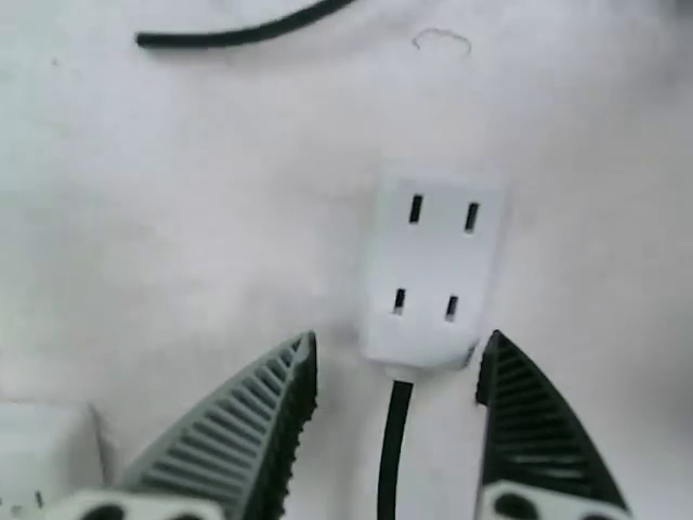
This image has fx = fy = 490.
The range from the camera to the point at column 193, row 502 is 75 mm.
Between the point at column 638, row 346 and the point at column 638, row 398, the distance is 17 mm.
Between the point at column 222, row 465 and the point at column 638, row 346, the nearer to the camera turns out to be the point at column 222, row 465.
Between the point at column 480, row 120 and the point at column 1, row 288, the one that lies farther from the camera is the point at column 1, row 288.
